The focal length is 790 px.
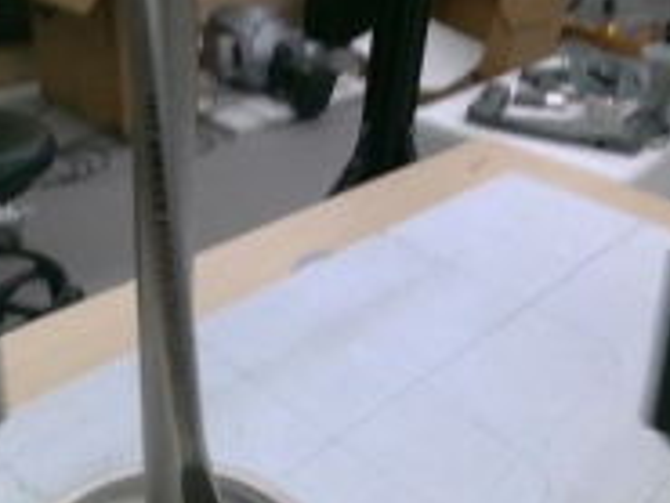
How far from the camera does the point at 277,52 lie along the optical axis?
2770mm

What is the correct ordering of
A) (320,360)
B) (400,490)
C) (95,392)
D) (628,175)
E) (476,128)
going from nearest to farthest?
(400,490) < (95,392) < (320,360) < (628,175) < (476,128)

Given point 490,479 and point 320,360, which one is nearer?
point 490,479

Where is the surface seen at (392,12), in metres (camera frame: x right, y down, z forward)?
(0.110, -0.474, 1.579)

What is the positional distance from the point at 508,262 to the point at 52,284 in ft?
3.806

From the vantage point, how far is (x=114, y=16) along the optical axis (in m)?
2.232

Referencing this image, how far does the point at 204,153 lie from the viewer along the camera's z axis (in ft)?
7.962

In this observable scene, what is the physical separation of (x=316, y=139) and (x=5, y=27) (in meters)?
1.172

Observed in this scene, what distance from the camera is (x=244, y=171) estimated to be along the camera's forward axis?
2.354 meters

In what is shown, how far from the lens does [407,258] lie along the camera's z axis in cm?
60.5

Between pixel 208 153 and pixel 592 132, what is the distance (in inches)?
43.78

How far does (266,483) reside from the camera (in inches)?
15.36

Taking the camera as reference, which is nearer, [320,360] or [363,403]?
[363,403]

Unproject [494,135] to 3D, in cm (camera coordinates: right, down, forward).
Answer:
(43.7, -32.3, 225.7)

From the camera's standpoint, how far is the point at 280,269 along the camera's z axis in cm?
57.7

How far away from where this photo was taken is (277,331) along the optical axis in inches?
19.89

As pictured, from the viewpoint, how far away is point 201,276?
22.05 inches

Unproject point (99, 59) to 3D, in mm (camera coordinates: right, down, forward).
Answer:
(-730, -594, 2365)

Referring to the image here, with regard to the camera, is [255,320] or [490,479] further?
[255,320]

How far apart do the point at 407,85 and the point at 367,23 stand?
203.6 centimetres

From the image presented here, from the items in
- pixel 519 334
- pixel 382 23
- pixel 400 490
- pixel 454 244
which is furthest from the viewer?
pixel 382 23

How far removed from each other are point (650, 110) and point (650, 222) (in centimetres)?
183.9

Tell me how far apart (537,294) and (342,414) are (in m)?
0.203
